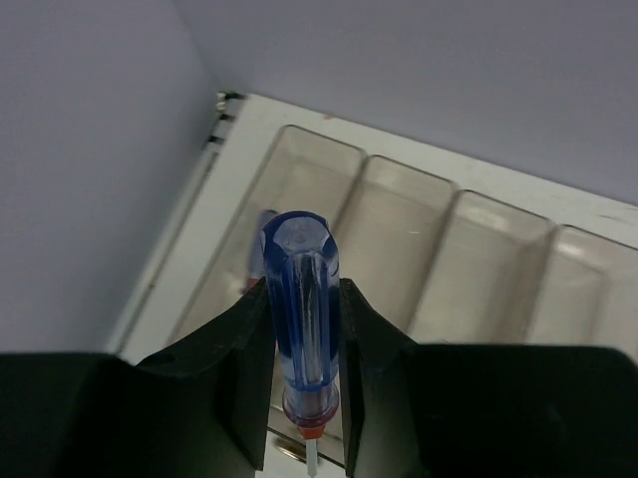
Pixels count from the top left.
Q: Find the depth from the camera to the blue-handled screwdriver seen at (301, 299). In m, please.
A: Roughly 0.119 m.
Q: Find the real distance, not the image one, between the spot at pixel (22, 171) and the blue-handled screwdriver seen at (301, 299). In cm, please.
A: Approximately 23.8 cm.
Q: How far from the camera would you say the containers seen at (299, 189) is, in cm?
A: Roughly 37.9 cm.
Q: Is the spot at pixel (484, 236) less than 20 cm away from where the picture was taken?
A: No
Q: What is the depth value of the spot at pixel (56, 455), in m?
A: Approximately 0.031 m.
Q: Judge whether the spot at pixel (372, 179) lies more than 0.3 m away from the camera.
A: Yes
